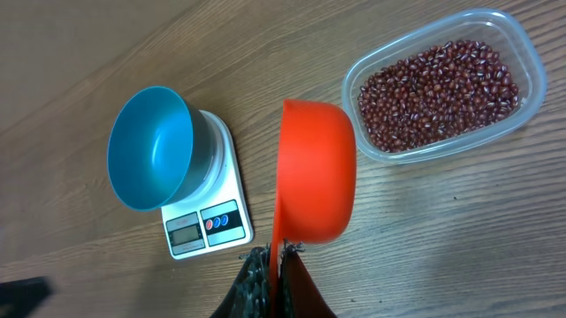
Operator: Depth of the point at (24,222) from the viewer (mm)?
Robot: 696mm
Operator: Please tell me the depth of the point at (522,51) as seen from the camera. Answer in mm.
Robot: 237mm
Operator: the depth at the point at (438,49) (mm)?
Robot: 284mm
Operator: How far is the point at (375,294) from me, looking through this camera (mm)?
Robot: 324mm
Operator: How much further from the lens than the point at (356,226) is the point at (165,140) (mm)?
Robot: 103mm
